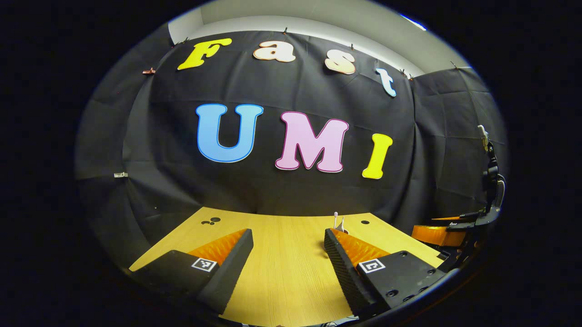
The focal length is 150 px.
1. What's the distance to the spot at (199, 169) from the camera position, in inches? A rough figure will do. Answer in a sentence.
From where the picture was taken, the spot at (199, 169) is about 24 in away.
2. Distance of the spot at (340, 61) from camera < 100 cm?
Yes
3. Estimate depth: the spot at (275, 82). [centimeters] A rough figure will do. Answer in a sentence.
The spot at (275, 82) lies at roughly 59 cm from the camera.
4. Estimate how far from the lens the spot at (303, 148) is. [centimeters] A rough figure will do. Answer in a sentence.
The spot at (303, 148) sits 67 cm from the camera.
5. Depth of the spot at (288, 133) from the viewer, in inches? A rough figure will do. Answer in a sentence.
Seen from the camera, the spot at (288, 133) lies at a depth of 25 in.
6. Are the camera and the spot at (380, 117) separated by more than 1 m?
No
